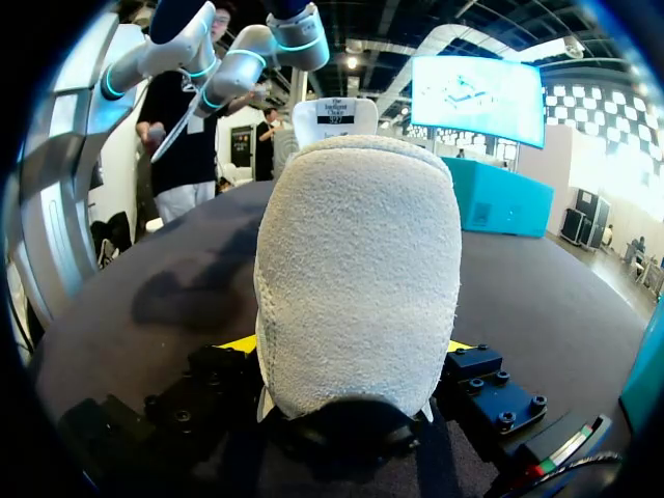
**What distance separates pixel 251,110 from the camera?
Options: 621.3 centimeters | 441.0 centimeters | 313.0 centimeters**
441.0 centimeters

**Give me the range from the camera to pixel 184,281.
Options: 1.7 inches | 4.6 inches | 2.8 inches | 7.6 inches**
7.6 inches

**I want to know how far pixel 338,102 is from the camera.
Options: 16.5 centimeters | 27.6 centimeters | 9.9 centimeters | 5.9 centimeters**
16.5 centimeters

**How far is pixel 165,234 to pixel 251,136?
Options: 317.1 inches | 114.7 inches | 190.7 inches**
190.7 inches

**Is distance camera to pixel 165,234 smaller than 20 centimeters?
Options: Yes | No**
No

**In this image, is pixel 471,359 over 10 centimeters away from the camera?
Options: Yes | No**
No

